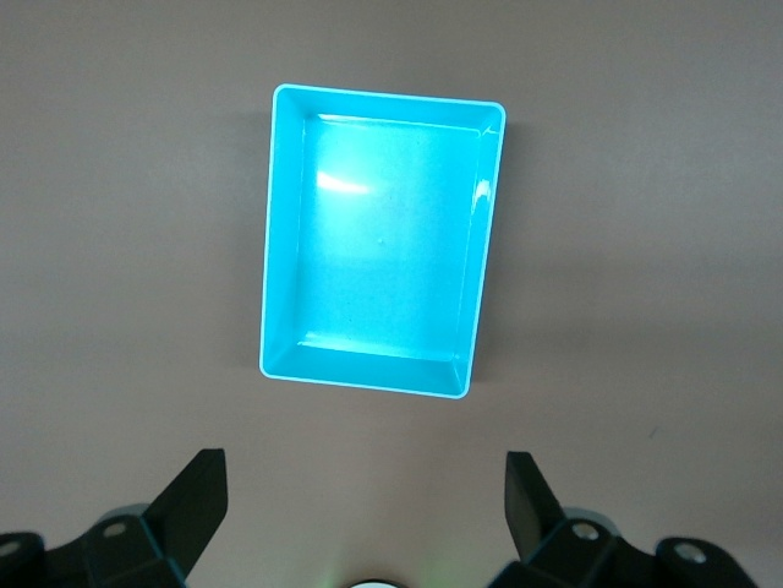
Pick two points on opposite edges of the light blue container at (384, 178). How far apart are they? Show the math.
Real size ≈ 32.5 cm
Edge pixels: (365, 386), (390, 94)
Size in pixels = √((390 − 365)² + (386 − 94)²) = 293 px
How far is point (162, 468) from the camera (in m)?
0.683
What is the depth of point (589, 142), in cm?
57.8
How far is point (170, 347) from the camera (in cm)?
64.8
